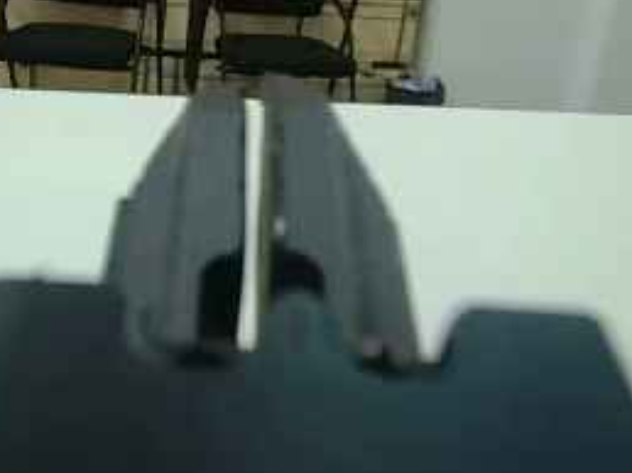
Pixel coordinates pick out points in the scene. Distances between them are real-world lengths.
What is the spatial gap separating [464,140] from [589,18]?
8.613 feet

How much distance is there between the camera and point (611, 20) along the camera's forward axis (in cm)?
295.5

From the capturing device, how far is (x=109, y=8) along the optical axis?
2.50 m

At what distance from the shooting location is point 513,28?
2.93 m

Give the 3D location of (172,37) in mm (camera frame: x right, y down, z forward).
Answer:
(-550, -764, 2691)

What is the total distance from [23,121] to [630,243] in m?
0.44

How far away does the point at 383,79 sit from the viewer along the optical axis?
9.933 ft

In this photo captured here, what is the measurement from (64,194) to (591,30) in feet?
9.65

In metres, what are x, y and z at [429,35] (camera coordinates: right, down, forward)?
(0.460, -0.813, 2.915)

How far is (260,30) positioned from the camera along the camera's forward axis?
278.2 centimetres

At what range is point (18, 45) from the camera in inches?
86.46

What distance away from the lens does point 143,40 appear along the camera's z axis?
258.2cm

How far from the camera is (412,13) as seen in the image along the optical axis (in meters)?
3.00

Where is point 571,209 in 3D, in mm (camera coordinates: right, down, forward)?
(171, -19, 509)

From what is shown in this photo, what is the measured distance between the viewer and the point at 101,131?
550 millimetres
